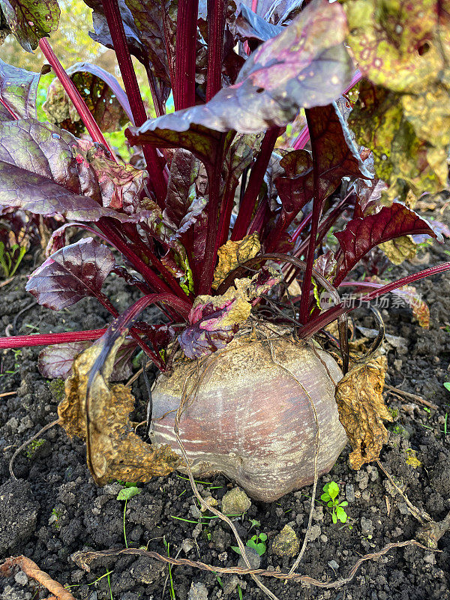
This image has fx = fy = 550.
Is the gap between the camera and the beetroot smaller than 10cm? (yes/no)
=> no
Using depth, how far is the beetroot @ (254, 413) from the dried brown leaf @ (109, 423) in centimetres?
=> 9.0
Please estimate how far the green sprout @ (126, 497) lies from the purple beet leaf @ (376, 234). I need it in centimetres.
=> 21.7
What's the camera depth reading for the green sprout @ (126, 497) in centimetres?
=> 33.5
what is distance of the purple beet leaf @ (376, 234) to the camera
I need it in centimetres.
=> 31.3
the dried brown leaf @ (109, 423) or the point at (61, 298) nearer to camera
=> dried brown leaf @ (109, 423)
